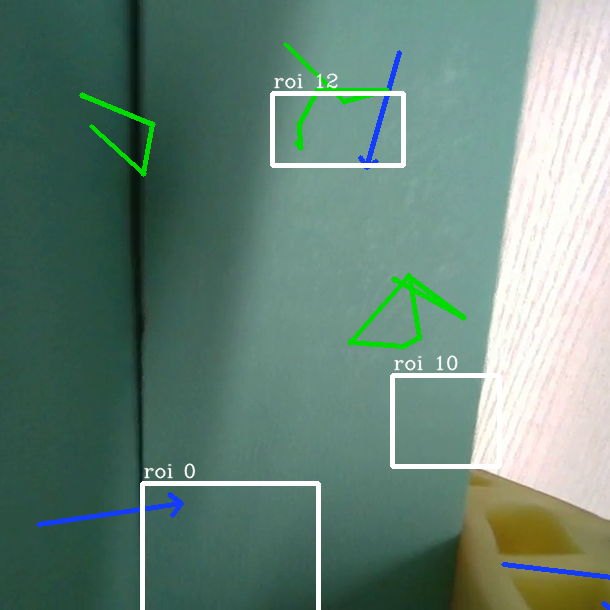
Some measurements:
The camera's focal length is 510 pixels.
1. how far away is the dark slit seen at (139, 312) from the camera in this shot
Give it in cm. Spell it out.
Five centimetres
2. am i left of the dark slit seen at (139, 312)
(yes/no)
No
